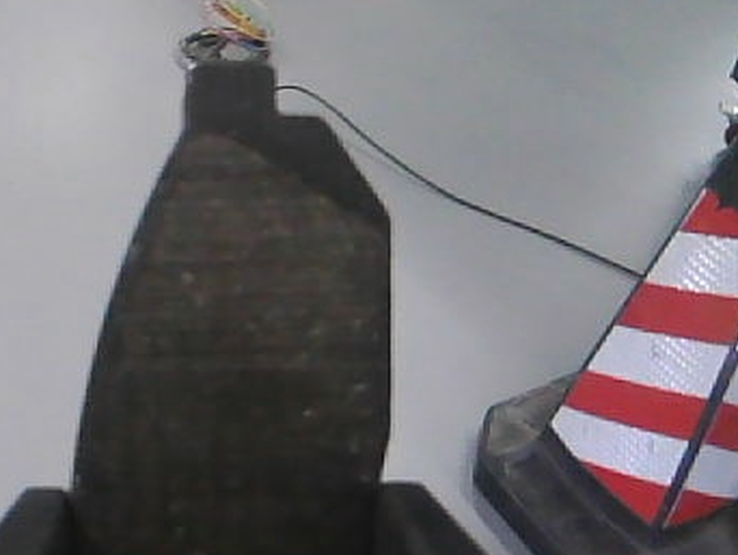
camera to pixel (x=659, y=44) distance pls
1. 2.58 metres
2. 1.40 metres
1. 2.58 metres
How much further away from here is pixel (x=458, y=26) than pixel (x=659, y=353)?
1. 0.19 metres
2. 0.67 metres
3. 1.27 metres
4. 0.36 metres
3. 1.27 metres
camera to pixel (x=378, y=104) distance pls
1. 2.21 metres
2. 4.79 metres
1. 2.21 metres
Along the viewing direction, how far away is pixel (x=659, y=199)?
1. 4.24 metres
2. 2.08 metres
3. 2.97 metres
2. 2.08 metres
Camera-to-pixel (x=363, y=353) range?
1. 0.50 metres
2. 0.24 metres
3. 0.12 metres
3. 0.12 metres
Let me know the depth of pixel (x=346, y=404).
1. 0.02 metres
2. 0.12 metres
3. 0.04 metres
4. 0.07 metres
2. 0.12 metres
